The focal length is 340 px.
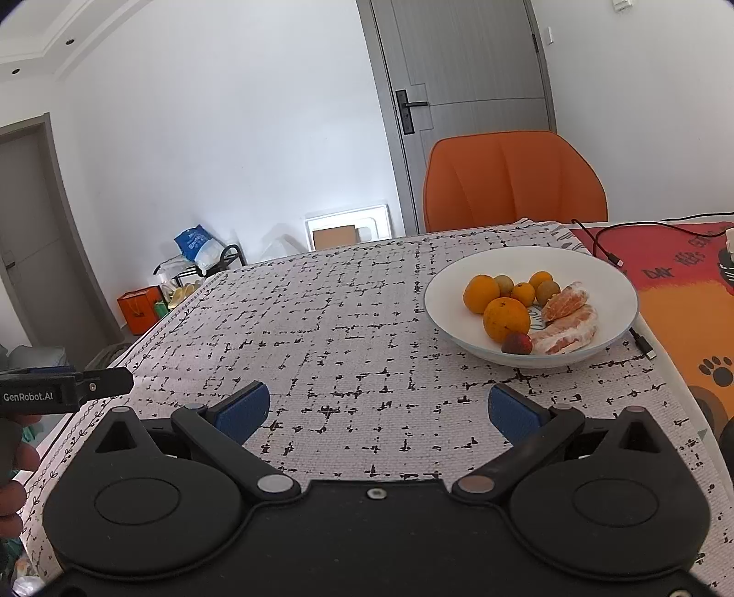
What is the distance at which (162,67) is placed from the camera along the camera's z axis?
4.592ft

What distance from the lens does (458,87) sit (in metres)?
1.388

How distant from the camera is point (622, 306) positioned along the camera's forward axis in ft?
0.799

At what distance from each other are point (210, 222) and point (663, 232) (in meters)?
2.144

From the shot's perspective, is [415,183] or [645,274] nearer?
[645,274]

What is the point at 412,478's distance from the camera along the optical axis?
0.631 ft

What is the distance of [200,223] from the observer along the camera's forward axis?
190.0 cm

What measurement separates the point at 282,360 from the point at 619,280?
1.131 feet

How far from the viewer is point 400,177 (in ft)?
5.399

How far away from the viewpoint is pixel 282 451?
22.9cm

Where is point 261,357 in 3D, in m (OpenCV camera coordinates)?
(-0.124, 0.057, 0.349)

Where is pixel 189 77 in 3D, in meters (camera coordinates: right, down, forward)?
(-1.094, -1.310, 1.446)

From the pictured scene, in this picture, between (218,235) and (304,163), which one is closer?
(304,163)

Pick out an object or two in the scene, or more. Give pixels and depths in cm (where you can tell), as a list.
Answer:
- red-orange mat [679,276]
- orange chair [514,184]: 76.6 cm
- white bowl [610,276]: 28.2 cm
- small red fruit [517,343]: 23.8 cm

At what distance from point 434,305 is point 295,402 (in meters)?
0.149

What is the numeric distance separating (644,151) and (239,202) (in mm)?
1951

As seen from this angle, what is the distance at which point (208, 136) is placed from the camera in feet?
5.337

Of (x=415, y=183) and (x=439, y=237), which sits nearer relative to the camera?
(x=439, y=237)
